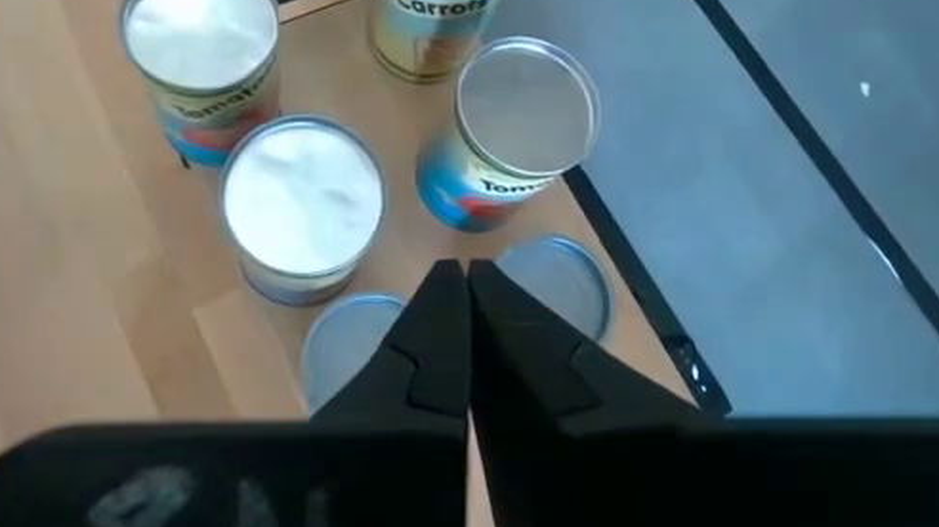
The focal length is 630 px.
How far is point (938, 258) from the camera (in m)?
1.596
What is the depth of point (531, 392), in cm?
6.6
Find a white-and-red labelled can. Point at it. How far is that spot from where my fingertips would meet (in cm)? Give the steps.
Where the fingertips would meet: at (459, 298), depth ≈ 10.9 cm
White-and-red labelled can: at (518, 136), depth ≈ 27.5 cm
Forward = object depth - fingertip depth = 27.5 - 10.9 = 16.6 cm
Right of the fingertips ≈ 4.2 cm
Down from the fingertips ≈ -4.3 cm
Distance = sqrt(forward^2 + right^2 + down^2) = sqrt(16.6^2 + 4.2^2 + (-4.3)^2) = 17.7 cm
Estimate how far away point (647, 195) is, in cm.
151.1
